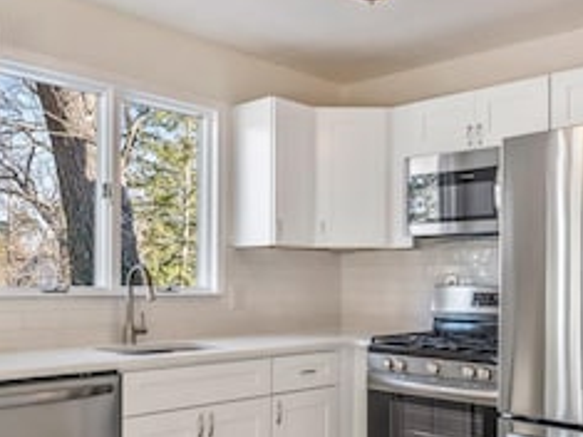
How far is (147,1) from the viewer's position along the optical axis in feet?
11.7

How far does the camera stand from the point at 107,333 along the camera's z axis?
11.6 feet

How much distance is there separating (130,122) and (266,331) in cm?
144

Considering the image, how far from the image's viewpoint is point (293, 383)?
11.4ft

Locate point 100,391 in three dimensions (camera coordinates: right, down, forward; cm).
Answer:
(-73, 67, 269)

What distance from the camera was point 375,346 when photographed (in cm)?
357

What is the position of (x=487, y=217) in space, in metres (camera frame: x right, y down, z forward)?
(1.00, 0.01, 3.62)

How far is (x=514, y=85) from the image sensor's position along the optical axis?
12.1ft

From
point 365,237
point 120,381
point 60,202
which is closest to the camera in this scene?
point 120,381

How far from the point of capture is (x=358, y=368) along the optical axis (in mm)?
3732

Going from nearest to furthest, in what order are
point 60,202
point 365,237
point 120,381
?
point 120,381, point 60,202, point 365,237

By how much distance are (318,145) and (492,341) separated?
5.03 feet

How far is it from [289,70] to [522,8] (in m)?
1.56

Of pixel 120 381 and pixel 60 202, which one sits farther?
pixel 60 202

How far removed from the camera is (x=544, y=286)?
108 inches

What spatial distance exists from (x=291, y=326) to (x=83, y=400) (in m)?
1.97

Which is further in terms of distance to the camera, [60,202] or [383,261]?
[383,261]

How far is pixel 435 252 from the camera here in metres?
4.26

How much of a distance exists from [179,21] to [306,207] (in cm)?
120

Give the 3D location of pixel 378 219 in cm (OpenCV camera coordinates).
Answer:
(52, 3, 420)

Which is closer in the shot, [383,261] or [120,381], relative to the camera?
[120,381]

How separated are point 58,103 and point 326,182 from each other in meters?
1.52

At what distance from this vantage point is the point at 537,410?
2715mm
